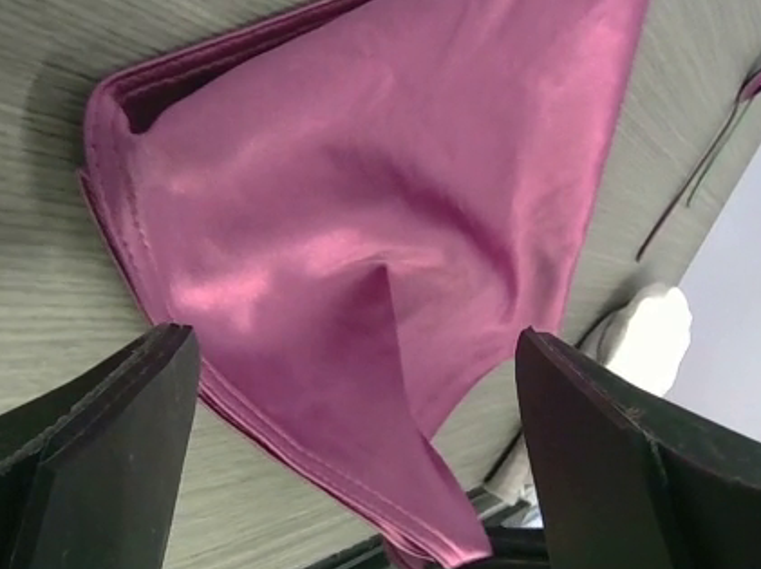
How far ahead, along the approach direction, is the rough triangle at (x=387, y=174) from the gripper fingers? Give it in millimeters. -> That'd be 80 mm.
